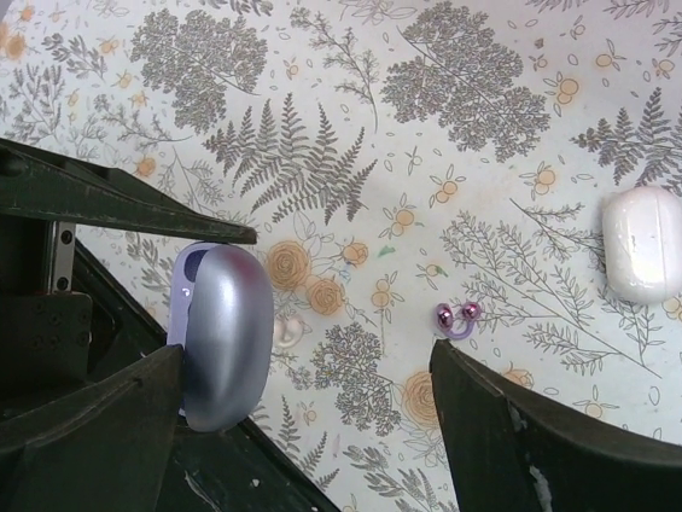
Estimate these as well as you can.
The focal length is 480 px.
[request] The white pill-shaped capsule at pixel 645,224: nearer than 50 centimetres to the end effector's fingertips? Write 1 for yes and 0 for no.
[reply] 1
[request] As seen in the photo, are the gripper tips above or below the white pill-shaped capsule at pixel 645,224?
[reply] below
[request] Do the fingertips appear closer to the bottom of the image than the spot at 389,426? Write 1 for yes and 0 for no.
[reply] 0
